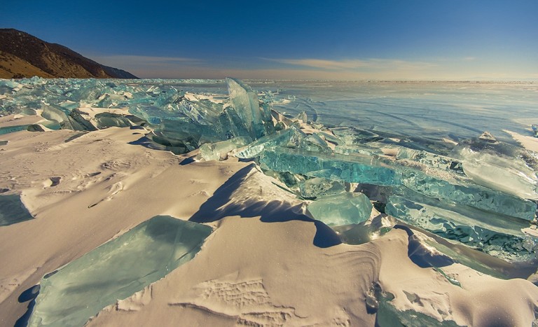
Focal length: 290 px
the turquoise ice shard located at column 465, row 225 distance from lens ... 2.2 meters
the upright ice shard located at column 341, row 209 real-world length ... 0.5 meters
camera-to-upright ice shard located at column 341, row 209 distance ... 2.3 meters
